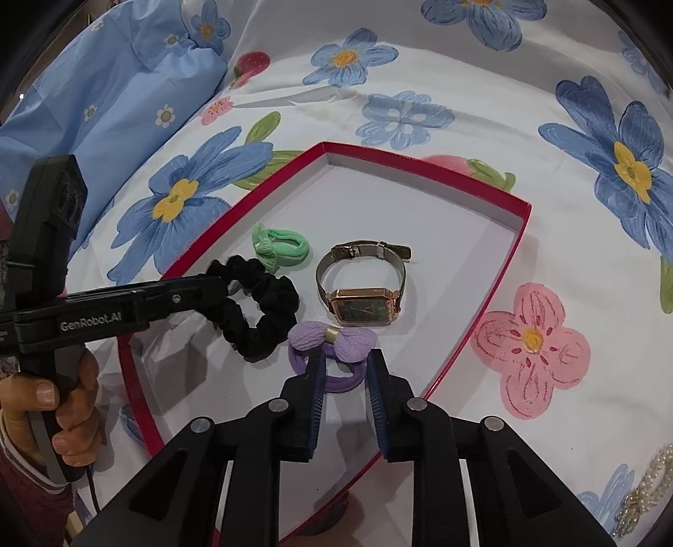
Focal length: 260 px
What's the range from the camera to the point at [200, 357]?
about 16.7 cm

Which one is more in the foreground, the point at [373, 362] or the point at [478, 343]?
the point at [373, 362]

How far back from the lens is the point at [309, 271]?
about 18.4 cm

